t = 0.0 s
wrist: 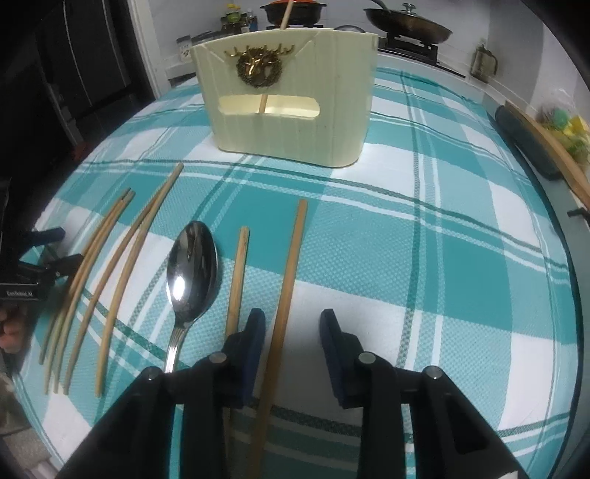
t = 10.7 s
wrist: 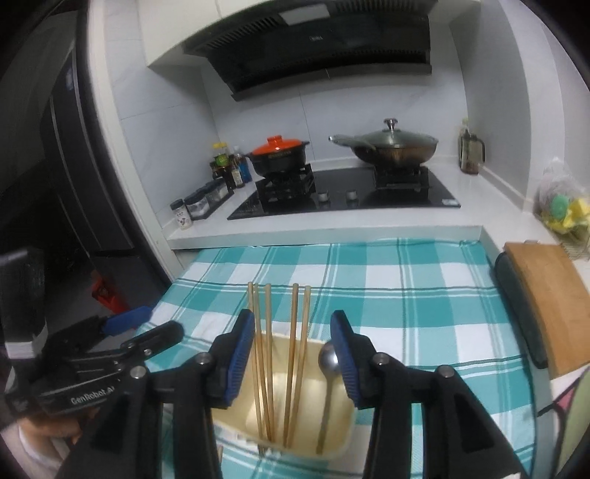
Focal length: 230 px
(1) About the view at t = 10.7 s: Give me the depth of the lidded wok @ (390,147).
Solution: Approximately 54.2 centimetres.
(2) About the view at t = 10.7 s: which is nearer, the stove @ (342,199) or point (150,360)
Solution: Point (150,360).
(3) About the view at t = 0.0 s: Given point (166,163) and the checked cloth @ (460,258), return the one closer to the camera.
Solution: The checked cloth @ (460,258).
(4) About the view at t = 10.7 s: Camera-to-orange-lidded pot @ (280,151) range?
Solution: Approximately 70.8 centimetres.
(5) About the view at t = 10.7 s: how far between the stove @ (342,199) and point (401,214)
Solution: Approximately 19.8 centimetres.
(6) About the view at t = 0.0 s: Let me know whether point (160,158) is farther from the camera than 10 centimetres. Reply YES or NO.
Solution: YES.
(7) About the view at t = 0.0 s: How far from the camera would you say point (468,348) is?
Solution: Approximately 10.2 centimetres.
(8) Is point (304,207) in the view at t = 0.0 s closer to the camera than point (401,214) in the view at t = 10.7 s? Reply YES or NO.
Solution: YES.
